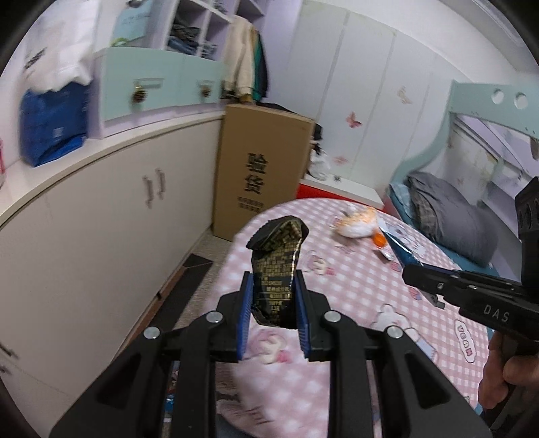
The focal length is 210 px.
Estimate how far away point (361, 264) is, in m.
0.324
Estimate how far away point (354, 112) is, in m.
1.353
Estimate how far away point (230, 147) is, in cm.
100.7
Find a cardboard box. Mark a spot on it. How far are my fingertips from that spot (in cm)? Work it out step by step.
Where the fingertips would meet: at (270, 279), depth ≈ 13.1 cm
Cardboard box: at (264, 149), depth ≈ 98.1 cm
Forward = object depth - fingertip depth = 98.1 - 13.1 = 85.0 cm
Right of the fingertips ≈ -3.0 cm
Down from the fingertips ≈ -40.8 cm
Distance = √(forward² + right² + down²) = √(85.0² + (-3.0)² + (-40.8)²) = 94.3 cm
